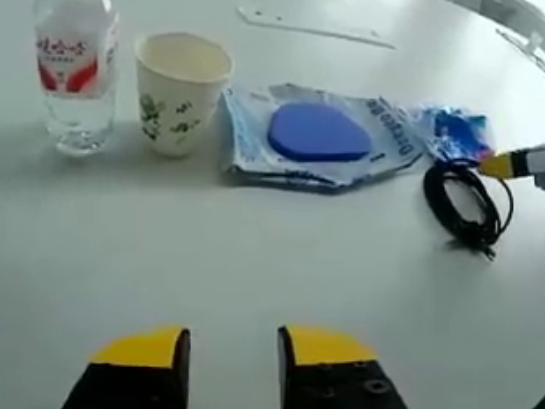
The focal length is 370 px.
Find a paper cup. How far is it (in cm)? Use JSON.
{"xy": [175, 103], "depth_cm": 25.5}
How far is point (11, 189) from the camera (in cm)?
23.9
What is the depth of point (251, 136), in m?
0.323
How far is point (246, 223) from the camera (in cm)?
27.0
